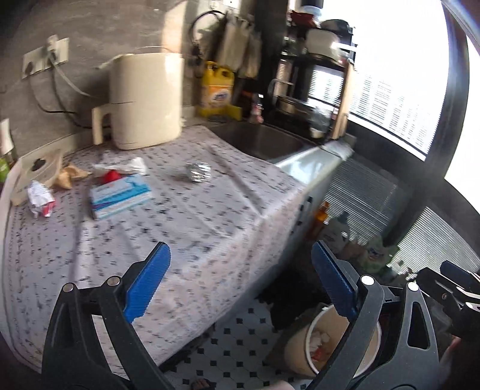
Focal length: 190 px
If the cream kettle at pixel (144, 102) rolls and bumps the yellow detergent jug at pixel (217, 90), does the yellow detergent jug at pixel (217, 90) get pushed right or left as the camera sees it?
Right.
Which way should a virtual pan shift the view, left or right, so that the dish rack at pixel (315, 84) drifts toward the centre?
Right.
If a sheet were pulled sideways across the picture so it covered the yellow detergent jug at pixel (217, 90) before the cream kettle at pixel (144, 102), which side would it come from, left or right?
Right.
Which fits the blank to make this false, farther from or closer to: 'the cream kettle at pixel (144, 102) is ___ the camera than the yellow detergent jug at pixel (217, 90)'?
Farther from.
